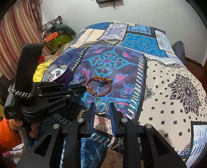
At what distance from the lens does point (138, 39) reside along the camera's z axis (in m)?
0.414

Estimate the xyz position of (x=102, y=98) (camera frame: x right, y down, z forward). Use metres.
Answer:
(0.002, 0.028, 0.168)

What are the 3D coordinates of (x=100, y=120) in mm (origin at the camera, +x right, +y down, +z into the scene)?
(-1, 65, 138)

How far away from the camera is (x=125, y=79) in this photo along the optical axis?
0.177 m

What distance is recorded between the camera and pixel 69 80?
21.8 cm

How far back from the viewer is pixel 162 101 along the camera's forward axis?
0.361ft

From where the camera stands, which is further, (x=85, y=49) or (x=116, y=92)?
(x=85, y=49)

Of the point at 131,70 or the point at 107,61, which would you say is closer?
the point at 131,70

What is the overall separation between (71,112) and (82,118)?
3.51 inches

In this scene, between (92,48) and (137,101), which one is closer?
(137,101)

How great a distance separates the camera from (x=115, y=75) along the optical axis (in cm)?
18.7

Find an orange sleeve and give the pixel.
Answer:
(9,134)

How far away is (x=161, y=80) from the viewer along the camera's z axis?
0.448ft

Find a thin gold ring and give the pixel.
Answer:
(101, 108)

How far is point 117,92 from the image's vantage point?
0.169 m

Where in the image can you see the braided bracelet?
[99,86]

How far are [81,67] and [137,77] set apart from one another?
0.538ft

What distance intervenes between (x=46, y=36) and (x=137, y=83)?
1842 millimetres

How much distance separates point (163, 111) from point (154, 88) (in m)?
0.060

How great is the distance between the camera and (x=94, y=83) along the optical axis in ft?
0.655
